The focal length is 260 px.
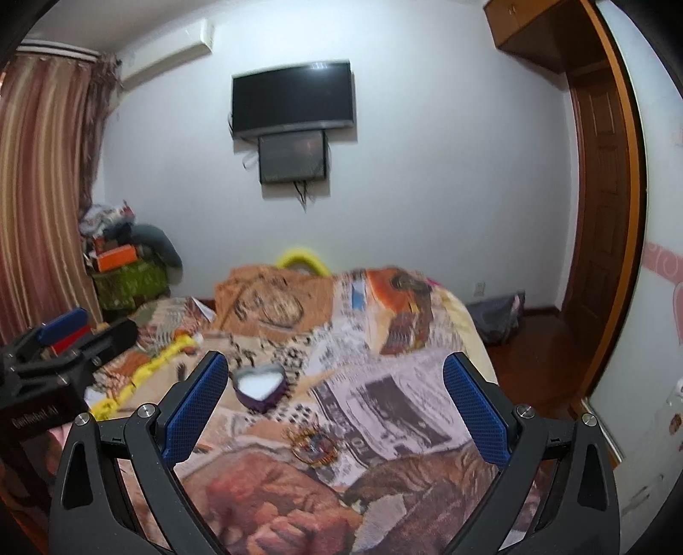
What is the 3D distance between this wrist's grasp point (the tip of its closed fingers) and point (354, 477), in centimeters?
19.1

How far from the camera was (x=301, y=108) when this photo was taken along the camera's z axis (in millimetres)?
1253

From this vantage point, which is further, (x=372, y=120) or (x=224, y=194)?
(x=224, y=194)

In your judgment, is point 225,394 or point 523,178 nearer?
point 225,394

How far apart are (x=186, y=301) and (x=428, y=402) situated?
1.122 m

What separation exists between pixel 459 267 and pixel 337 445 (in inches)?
62.29

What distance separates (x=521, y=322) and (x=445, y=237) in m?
0.944

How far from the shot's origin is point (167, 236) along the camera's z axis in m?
1.627

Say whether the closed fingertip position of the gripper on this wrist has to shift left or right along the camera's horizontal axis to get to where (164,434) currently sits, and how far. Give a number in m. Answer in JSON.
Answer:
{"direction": "left", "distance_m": 0.057}

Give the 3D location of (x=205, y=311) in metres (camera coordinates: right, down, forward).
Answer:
(-0.563, 0.132, 1.069)

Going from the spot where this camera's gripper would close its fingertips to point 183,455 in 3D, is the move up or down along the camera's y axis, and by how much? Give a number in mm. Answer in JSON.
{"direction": "down", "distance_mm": 25}

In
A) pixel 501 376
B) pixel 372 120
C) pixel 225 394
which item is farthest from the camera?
pixel 372 120

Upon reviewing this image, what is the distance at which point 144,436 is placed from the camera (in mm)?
56

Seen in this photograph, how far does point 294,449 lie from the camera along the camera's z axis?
0.274 m

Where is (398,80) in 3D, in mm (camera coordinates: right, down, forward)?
(391, -1210, 1209)

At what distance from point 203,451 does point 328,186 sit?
1.441 m

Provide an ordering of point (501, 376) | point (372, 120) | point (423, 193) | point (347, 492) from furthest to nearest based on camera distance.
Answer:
point (423, 193) > point (372, 120) > point (501, 376) > point (347, 492)

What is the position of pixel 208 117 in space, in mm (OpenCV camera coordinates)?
(-812, -1074, 1338)

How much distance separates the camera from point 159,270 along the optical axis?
1599 mm

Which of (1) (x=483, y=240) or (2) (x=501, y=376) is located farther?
(1) (x=483, y=240)

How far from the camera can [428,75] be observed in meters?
1.174

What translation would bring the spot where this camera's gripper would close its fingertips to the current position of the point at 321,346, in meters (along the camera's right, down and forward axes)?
(-0.026, 0.106, 0.440)

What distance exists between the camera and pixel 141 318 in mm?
1031

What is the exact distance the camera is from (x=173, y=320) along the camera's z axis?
1.032 m

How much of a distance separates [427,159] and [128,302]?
2056mm

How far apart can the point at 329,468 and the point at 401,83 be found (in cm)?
175.7

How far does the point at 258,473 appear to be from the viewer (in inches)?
8.95
